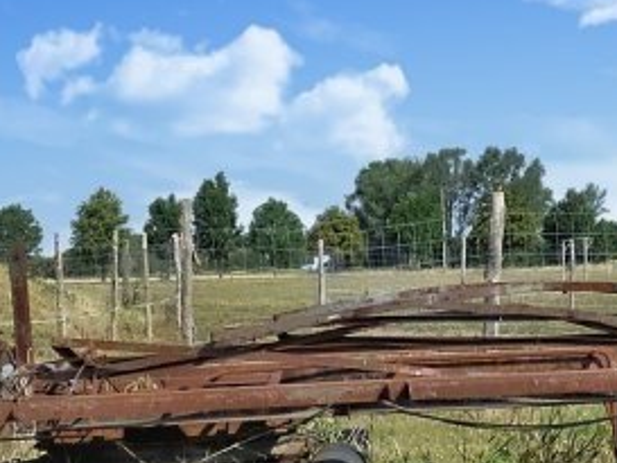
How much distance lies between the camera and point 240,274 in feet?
123

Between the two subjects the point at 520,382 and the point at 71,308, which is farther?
the point at 71,308

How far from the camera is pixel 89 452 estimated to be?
4.37 meters

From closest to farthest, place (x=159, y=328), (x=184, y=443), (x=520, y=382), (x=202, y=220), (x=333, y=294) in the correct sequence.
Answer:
1. (x=520, y=382)
2. (x=184, y=443)
3. (x=159, y=328)
4. (x=333, y=294)
5. (x=202, y=220)

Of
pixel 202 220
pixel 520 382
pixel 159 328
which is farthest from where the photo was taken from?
pixel 202 220

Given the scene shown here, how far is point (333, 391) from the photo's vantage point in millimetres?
3751

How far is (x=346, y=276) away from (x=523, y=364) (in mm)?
28764

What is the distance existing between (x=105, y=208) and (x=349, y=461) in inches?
3029

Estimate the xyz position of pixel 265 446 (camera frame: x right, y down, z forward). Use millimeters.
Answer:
(-158, 817, 4655)

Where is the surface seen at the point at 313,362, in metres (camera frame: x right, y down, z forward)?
(0.02, 0.45, 4.22)

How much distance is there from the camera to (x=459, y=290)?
14.3 feet

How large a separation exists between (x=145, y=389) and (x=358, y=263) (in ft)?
148

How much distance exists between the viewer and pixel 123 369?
4454mm

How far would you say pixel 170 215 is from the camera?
7956cm

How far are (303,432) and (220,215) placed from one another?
74.6 meters

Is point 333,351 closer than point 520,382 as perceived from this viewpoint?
No

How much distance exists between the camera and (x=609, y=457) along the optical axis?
18.5 feet

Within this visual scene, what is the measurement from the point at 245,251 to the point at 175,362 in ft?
87.3

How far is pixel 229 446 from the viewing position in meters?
4.43

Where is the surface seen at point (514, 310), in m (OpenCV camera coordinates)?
(0.69, 0.26, 3.99)

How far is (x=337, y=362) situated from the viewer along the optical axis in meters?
4.16

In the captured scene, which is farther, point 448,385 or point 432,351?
point 432,351

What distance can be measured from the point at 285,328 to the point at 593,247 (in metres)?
32.4
